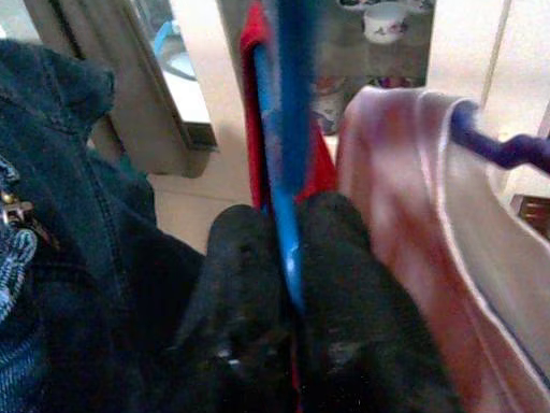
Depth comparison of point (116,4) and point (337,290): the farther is point (116,4).
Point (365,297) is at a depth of 64mm.
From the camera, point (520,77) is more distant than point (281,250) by 351mm.
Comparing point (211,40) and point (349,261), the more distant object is point (211,40).
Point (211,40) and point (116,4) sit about 457mm from each other.
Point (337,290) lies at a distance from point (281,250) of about 15mm.
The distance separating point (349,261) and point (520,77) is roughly 444mm.
